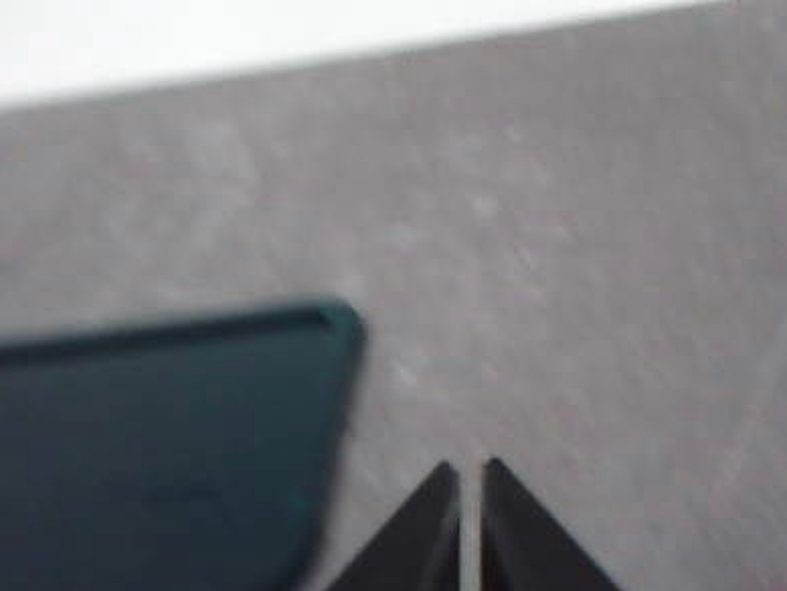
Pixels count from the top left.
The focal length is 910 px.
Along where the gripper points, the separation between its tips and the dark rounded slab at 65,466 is 19.3 cm.
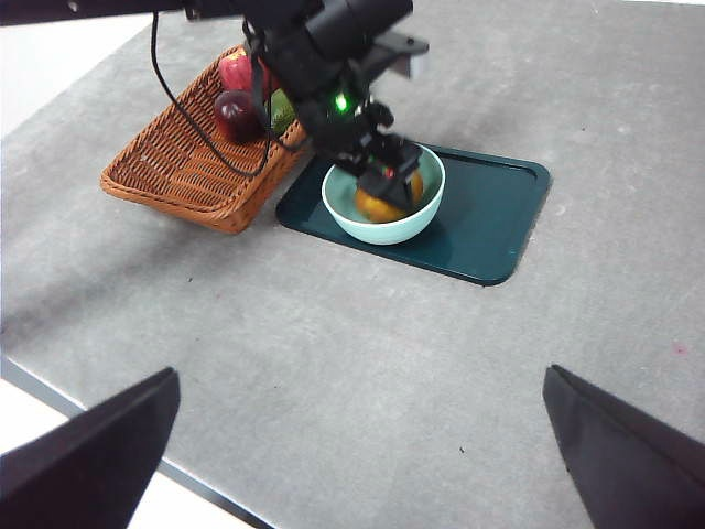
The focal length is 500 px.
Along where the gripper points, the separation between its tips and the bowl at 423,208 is 34.0 cm.
